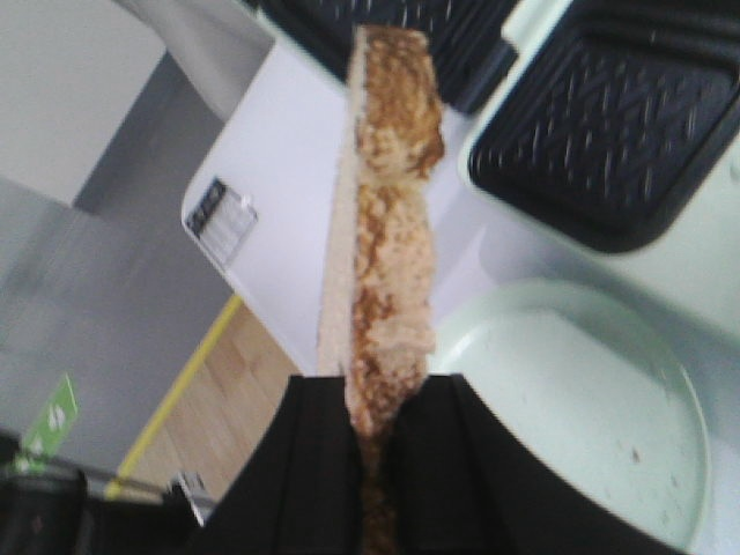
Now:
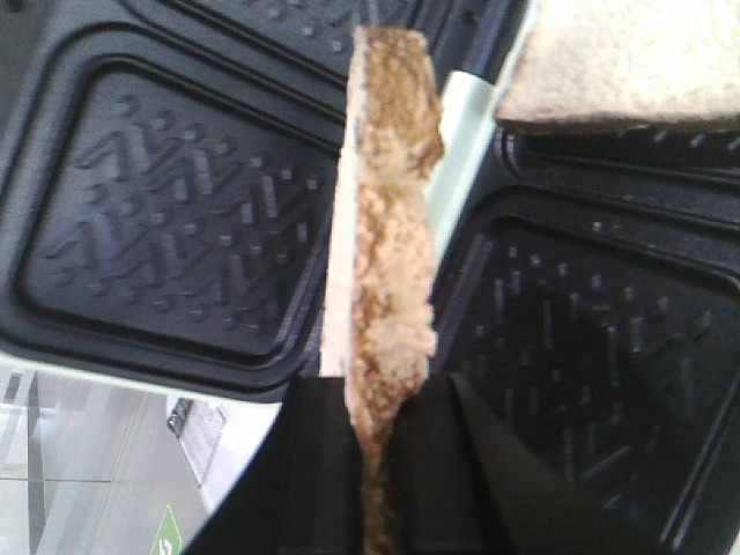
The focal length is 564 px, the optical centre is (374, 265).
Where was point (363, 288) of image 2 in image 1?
moved
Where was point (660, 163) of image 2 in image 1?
[680, 14]
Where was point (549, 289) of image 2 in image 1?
[601, 81]
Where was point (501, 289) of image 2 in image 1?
[568, 84]
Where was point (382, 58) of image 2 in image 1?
moved
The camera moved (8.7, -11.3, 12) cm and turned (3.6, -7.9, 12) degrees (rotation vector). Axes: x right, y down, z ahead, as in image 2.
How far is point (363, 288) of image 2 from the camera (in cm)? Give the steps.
In image 1: it moved, so can't triangulate
Estimated depth ≈ 8.8 cm
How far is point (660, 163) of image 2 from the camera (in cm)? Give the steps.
In image 1: (680, 14)
Lens distortion: small
Without the rotation = (680, 14) rotated by (-3.6, 7.9, -12) degrees = (716, -32)
Disparity in y = -32 - 163 = -195 px
Pixels from centre = -32 - 265 = -297 px
Depth = (focal length * move down - pixels from centre * move ahead) / disparity = (564 * (-11.3) - (-297) * 12) / (-195) = (-6373.2 - (-3564)) / (-195) = -2809.2 / (-195) = 14.4 cm
